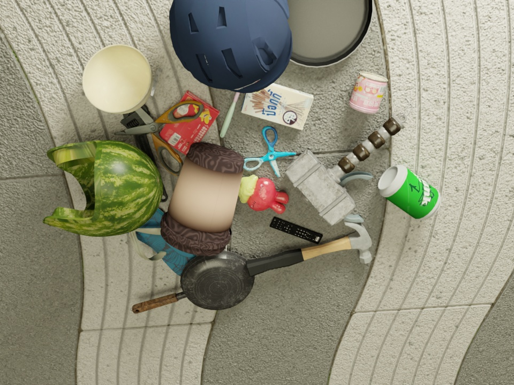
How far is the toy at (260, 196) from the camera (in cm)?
121.2
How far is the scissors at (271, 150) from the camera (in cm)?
117.9
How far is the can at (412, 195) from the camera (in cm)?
118.3
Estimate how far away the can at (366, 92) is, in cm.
108.2
